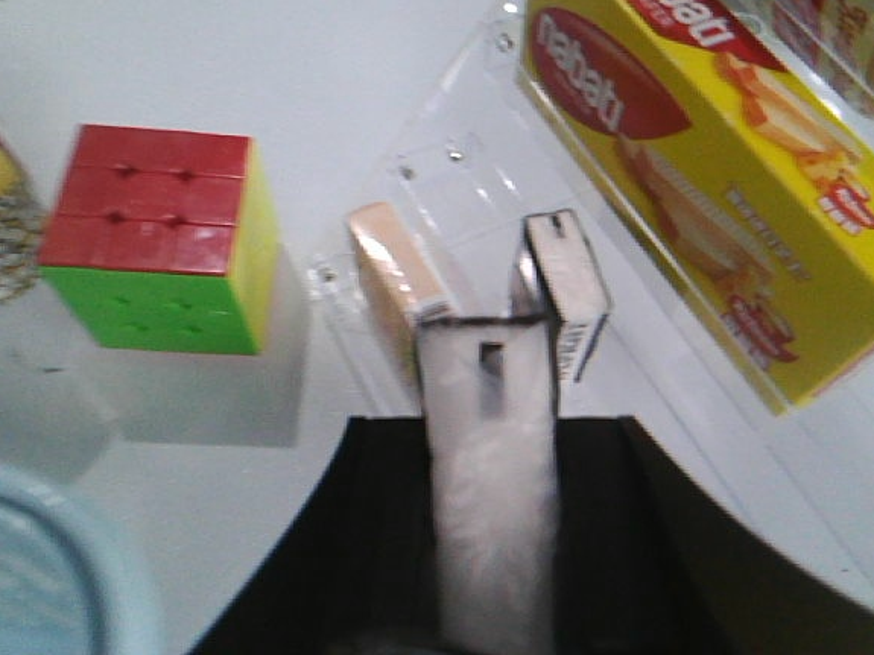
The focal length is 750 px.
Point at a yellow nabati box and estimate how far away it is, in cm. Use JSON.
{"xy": [809, 253], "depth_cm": 24.3}
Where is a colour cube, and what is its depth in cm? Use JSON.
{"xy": [160, 245], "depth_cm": 36.8}
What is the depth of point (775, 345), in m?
0.28
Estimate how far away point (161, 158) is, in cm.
39.5
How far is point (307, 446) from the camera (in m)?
0.42
